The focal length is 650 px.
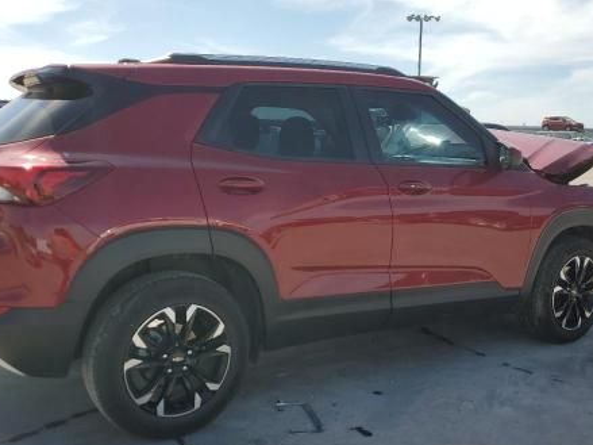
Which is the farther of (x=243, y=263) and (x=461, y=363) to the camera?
(x=461, y=363)

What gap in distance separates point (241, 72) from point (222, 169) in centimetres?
57

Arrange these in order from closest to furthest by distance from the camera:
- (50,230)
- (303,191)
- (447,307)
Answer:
(50,230) < (303,191) < (447,307)

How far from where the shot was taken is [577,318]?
14.6ft

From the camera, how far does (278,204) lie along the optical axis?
3143 mm

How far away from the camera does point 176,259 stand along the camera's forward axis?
304 centimetres

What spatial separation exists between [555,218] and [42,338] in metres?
3.16

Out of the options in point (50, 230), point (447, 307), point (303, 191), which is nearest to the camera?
point (50, 230)

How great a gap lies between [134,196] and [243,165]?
0.55m

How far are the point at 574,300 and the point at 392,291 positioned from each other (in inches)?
62.8

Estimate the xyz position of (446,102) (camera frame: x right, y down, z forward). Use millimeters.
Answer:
(914, -731, 3975)

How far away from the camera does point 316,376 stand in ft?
12.6

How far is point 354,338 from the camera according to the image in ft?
14.8

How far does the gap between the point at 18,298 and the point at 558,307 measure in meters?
3.35

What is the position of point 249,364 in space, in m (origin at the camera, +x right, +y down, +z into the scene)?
(-0.29, 0.87, 3.99)

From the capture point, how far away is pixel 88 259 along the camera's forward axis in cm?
273

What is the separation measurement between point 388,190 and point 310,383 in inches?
47.3

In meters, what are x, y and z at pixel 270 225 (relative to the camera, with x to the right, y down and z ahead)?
(-0.12, 0.01, 3.12)

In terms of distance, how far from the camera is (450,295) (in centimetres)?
382

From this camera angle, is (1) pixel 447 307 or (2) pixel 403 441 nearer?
(2) pixel 403 441

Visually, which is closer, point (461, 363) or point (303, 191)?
point (303, 191)

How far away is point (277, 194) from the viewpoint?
3150 mm

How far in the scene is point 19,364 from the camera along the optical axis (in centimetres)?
274
